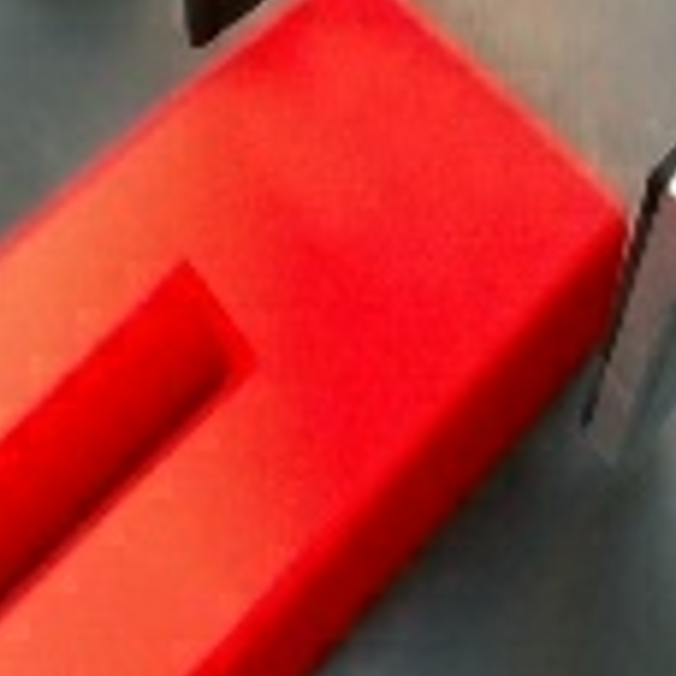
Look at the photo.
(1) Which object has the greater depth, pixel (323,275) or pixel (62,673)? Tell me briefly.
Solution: Pixel (323,275) is the more distant one.
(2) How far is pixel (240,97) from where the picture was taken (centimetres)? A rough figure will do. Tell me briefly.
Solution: Roughly 15 cm.
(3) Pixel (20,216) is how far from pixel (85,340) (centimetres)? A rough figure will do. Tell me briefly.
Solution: ~5 cm
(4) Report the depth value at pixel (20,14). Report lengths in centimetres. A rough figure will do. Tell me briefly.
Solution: 20 cm or so.
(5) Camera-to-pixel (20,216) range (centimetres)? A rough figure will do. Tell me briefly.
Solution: Around 18 cm.
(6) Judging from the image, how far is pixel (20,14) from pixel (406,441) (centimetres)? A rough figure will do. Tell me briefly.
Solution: roughly 13 cm
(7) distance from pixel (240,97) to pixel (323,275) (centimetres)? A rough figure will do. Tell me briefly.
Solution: I'd say 3 cm.
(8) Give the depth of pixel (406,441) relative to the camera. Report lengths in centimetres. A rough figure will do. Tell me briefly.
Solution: The camera is 12 cm from pixel (406,441).
